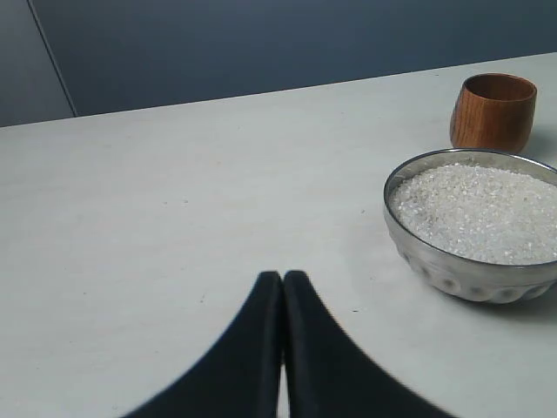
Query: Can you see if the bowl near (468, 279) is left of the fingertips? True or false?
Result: false
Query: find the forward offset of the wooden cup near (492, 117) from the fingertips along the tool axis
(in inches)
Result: 12.1
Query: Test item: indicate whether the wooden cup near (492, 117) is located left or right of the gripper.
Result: right
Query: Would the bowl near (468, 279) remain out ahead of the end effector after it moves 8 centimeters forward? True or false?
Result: true
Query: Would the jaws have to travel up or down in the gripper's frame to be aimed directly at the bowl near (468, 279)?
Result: down
